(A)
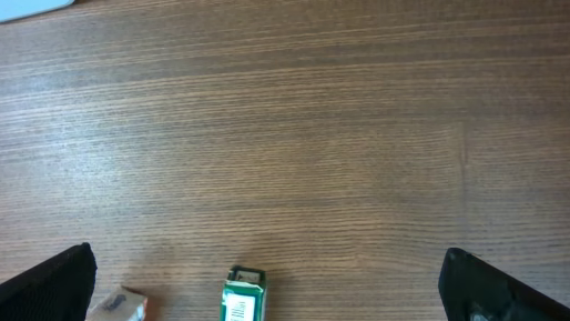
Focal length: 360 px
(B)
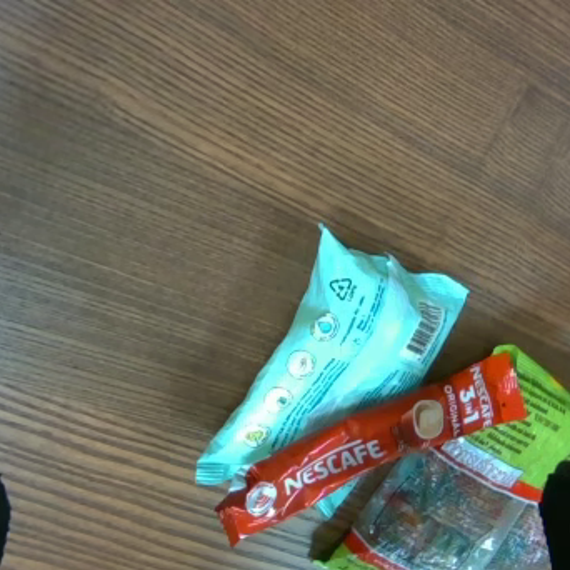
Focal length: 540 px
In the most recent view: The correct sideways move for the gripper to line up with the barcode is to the right.
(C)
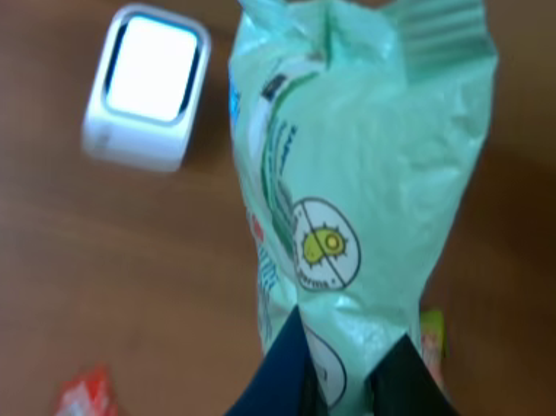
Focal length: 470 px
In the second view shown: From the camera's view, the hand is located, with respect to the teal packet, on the left.
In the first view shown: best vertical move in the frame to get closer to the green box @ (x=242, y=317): down
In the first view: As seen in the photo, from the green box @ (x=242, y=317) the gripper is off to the right.
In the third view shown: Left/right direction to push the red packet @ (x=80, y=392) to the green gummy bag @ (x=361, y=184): right.
